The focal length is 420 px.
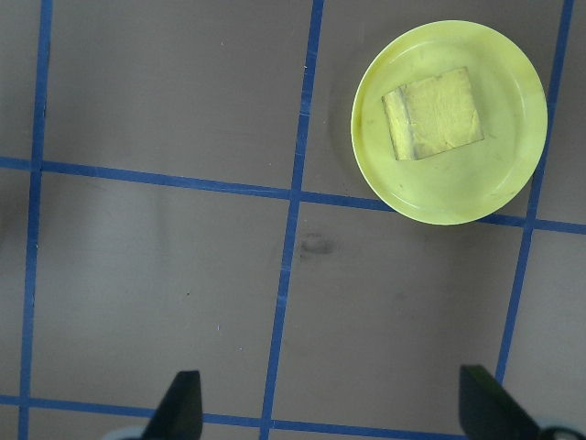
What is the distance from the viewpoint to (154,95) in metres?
0.389

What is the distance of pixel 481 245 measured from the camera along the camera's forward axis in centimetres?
42.4

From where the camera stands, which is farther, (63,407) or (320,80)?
(63,407)

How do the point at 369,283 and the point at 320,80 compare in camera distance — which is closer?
the point at 320,80

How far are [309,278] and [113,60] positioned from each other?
0.894ft

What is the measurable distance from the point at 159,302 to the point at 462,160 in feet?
1.067

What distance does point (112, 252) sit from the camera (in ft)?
1.332

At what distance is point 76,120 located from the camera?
1.274 ft

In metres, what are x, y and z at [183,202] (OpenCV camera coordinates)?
(-0.108, -0.017, 0.403)

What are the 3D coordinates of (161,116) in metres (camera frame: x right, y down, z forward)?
(-0.125, -0.095, 0.392)

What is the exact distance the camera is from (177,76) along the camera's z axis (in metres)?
0.388

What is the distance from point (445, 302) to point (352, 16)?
0.955 feet

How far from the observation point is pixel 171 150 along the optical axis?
0.396 metres

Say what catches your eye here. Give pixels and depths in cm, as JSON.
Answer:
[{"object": "yellow plate", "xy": [494, 188], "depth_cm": 41.1}]

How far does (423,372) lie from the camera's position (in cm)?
43.9

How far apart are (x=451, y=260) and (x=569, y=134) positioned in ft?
0.552

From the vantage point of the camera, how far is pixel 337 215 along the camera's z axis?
41.2 centimetres
